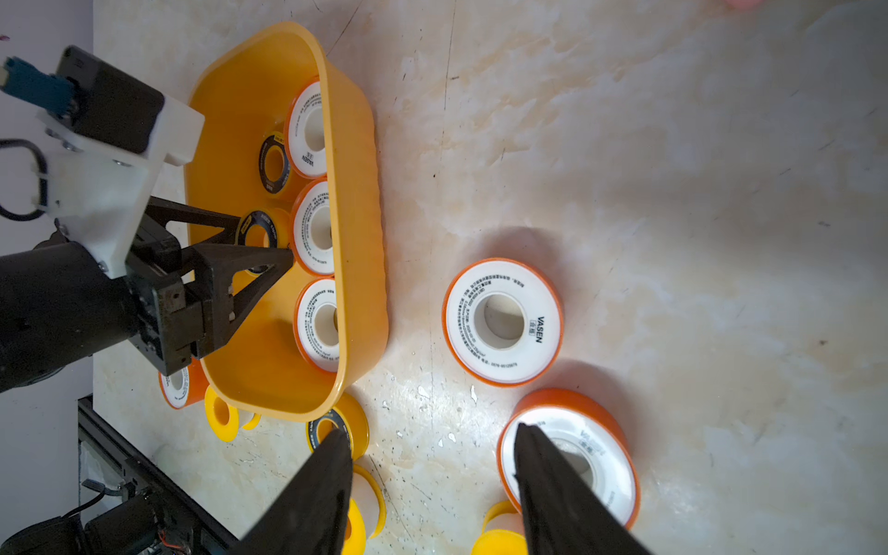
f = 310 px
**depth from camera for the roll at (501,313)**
about 208 millimetres

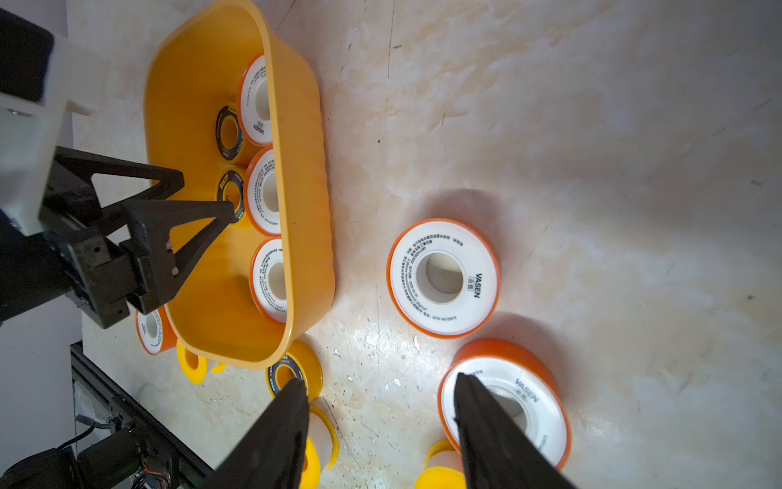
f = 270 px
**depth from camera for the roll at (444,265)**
about 194 millimetres

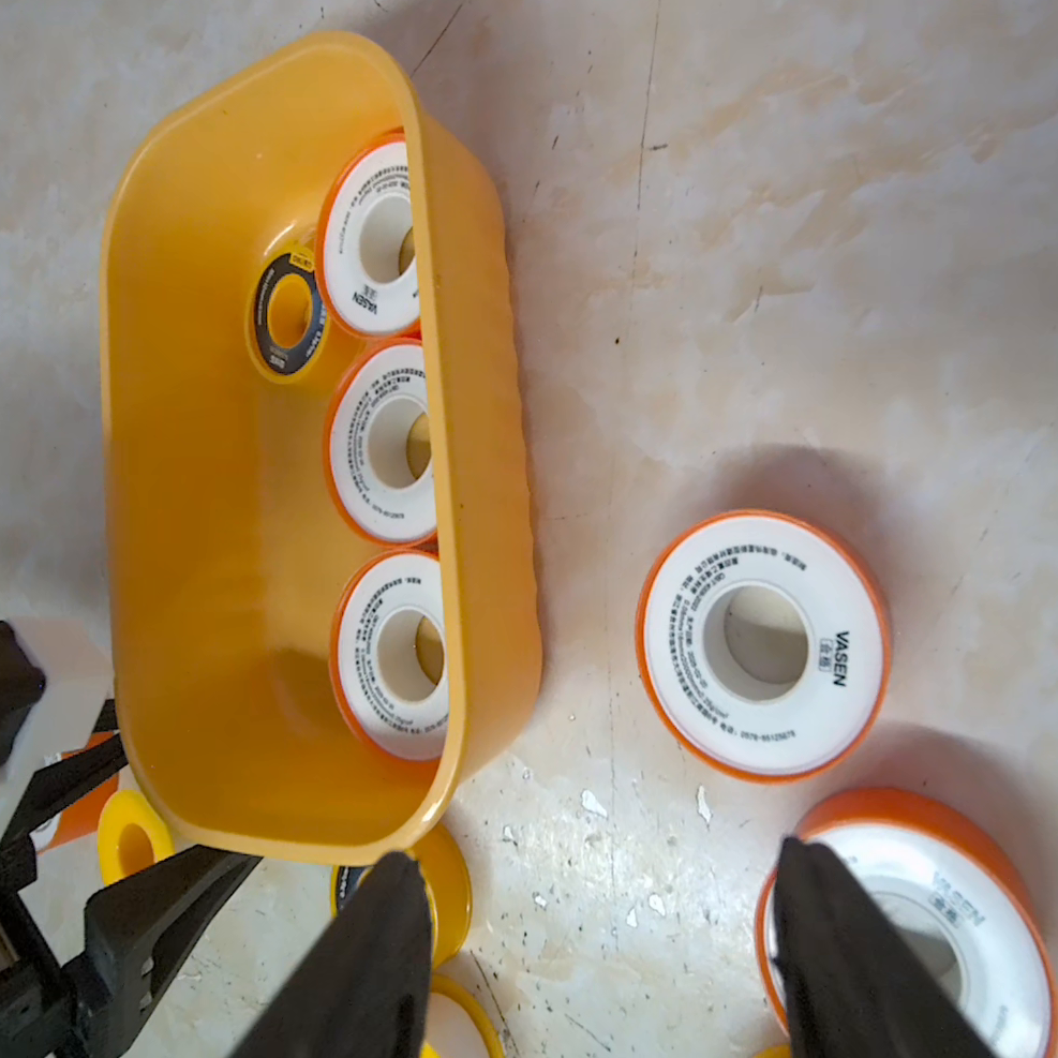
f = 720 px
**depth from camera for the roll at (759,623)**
about 228 millimetres

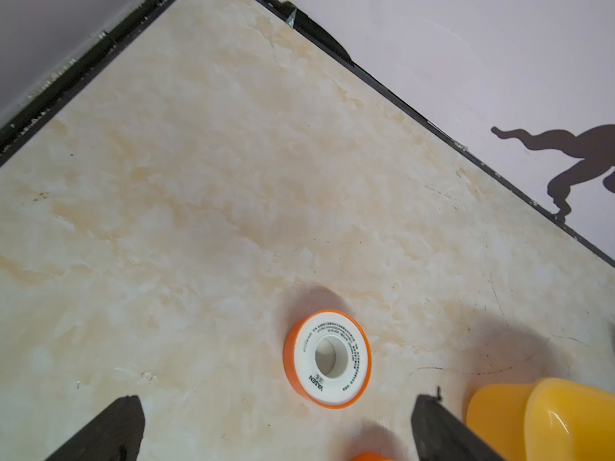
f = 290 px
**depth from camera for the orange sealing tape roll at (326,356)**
about 261 millimetres

